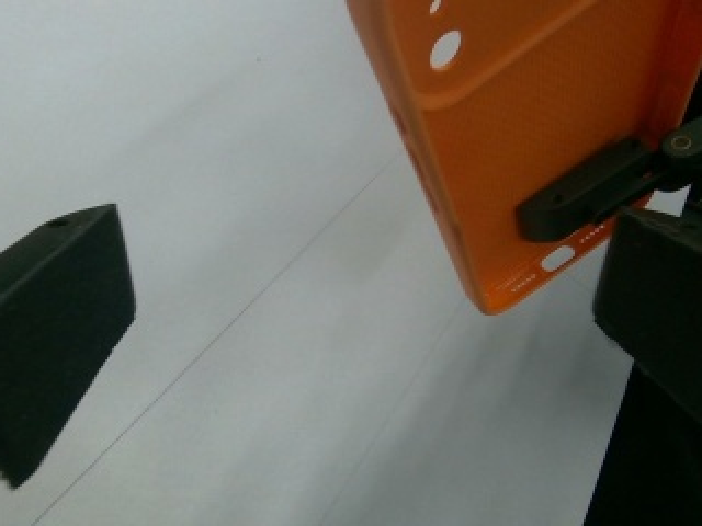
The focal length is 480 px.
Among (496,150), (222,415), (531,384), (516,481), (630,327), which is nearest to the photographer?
(630,327)

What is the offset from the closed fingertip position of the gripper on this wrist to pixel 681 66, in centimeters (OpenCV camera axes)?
(8.6, -4.7, 2.0)

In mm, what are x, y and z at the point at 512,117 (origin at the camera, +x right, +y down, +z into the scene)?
(40, -36, 119)

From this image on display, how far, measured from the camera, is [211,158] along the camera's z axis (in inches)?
11.38

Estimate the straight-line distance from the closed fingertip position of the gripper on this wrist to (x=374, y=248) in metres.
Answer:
0.18

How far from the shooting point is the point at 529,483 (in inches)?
9.70

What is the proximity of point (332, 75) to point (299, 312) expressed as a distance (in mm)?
196

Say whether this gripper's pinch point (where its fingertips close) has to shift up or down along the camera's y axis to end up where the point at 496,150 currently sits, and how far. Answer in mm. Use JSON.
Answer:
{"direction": "up", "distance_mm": 25}

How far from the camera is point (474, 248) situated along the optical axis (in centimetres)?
15.5

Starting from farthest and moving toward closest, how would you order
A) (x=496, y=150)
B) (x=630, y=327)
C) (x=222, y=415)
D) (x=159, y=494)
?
1. (x=222, y=415)
2. (x=159, y=494)
3. (x=496, y=150)
4. (x=630, y=327)

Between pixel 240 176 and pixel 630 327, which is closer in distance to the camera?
pixel 630 327

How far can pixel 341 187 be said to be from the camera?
0.31 m

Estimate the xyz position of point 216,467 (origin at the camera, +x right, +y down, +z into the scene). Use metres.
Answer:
(-0.060, 0.091, 0.208)

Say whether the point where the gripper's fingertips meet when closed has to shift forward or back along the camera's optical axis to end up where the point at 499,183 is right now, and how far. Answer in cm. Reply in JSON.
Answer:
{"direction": "forward", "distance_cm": 2.9}

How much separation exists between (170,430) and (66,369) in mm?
157

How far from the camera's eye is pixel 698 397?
0.07 m

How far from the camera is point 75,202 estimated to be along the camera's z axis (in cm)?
25.0

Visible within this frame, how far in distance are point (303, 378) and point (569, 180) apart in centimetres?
15.3

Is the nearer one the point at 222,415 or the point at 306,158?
the point at 222,415

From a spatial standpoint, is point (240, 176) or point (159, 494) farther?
point (240, 176)

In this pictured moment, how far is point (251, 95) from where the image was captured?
325 mm

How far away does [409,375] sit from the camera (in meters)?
0.26

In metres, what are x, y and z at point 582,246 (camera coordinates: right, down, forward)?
(0.086, -0.006, 0.179)

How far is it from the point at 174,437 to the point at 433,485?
4.90 inches

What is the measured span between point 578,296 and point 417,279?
0.373 ft

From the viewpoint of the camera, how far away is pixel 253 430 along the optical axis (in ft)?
0.72

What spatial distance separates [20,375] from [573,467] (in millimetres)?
273
